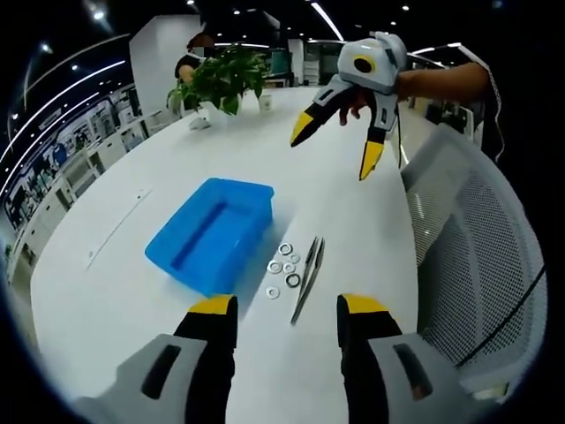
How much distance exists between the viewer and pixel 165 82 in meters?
2.080

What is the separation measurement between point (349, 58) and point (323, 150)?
0.959 ft

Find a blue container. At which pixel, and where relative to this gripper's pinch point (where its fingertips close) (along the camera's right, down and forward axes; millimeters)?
[211, 234], offset (-119, -26, 154)

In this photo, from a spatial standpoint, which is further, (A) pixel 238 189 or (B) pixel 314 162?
(B) pixel 314 162

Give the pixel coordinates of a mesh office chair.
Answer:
(477,239)

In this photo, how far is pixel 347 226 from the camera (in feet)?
0.877

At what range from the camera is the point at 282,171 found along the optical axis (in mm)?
382

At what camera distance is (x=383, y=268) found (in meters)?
0.211

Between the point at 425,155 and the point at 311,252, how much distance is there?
0.324 metres

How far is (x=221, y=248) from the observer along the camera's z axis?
250mm

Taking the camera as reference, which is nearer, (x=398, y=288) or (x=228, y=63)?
(x=398, y=288)

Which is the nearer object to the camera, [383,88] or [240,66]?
[383,88]

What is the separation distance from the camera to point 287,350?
154 millimetres

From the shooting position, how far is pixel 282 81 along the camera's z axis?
7.506 feet

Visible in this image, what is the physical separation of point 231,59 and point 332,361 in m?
0.801

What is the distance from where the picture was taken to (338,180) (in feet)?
1.149

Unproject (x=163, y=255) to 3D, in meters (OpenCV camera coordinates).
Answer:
(-0.170, 0.059, 0.214)

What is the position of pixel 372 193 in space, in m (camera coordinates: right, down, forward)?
(0.157, -0.036, 0.317)

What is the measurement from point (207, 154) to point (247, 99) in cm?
88.6
